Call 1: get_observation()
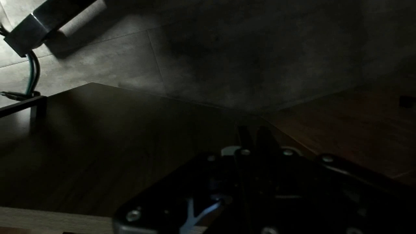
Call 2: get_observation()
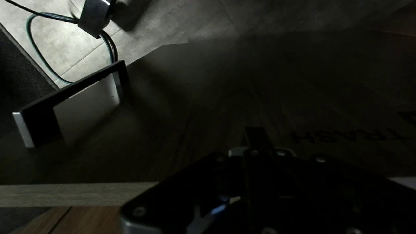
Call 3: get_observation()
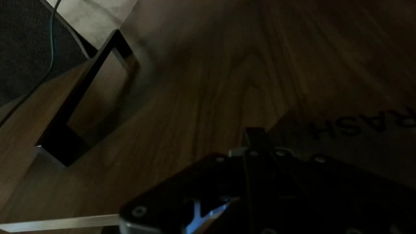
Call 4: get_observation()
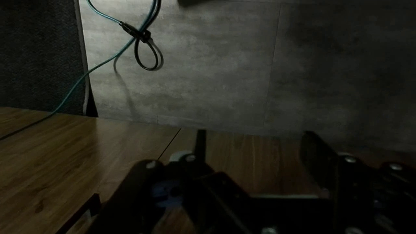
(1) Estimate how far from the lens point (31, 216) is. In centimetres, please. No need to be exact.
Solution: 49
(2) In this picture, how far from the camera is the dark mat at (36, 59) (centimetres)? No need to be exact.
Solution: 113
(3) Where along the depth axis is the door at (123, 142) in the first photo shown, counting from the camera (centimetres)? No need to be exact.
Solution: 38
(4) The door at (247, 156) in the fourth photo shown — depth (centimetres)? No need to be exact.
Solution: 75
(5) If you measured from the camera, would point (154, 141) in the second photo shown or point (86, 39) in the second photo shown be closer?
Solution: point (154, 141) in the second photo shown
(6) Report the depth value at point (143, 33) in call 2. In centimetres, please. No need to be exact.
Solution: 88
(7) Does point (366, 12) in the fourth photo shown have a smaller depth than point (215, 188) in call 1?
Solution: no
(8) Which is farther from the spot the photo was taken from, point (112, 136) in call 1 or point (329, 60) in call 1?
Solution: point (329, 60) in call 1
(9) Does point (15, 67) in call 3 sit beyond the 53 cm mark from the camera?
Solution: yes
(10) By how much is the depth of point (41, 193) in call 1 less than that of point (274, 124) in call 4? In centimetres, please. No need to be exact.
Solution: 70
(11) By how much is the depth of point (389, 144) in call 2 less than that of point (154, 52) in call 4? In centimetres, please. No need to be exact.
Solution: 75
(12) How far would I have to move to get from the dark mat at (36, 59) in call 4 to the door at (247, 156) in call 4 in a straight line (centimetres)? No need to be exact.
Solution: 109
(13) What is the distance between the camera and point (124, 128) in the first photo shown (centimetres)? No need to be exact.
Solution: 45
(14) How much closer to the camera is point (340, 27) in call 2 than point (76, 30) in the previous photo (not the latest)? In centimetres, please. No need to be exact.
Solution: 23
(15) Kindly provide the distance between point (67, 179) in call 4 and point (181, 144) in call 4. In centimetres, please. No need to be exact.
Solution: 34
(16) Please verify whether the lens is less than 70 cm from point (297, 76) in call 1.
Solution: no
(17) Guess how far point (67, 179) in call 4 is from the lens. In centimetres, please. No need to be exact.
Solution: 61
